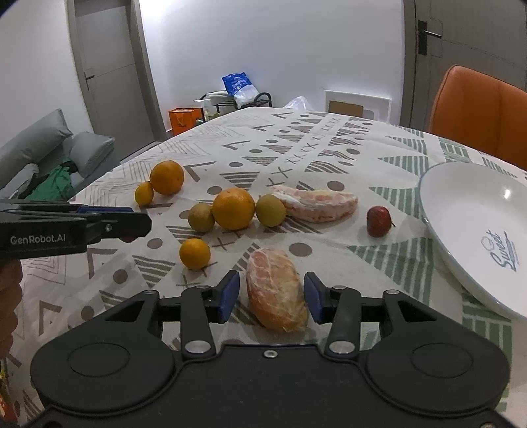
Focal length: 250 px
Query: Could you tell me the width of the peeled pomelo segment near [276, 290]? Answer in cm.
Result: Around 2.9 cm, I'd say.
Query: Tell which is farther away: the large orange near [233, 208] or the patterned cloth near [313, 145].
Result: The patterned cloth is more distant.
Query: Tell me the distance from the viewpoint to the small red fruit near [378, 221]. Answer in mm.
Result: Close to 188 mm.
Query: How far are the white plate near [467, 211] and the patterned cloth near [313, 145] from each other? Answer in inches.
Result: Best guess: 9.0 in.
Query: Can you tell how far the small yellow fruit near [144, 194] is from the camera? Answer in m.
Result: Depth: 0.259 m.
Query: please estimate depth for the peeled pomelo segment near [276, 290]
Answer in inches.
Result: 4.9 in from the camera.
